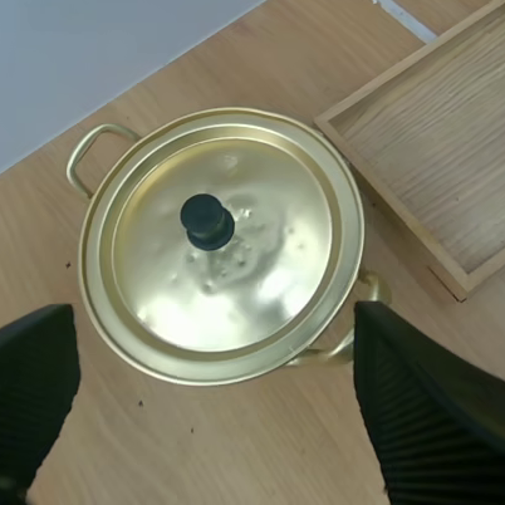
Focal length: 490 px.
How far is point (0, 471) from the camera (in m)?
0.086
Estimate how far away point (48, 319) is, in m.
0.104
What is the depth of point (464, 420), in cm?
6.4
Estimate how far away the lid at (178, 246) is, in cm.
28.9
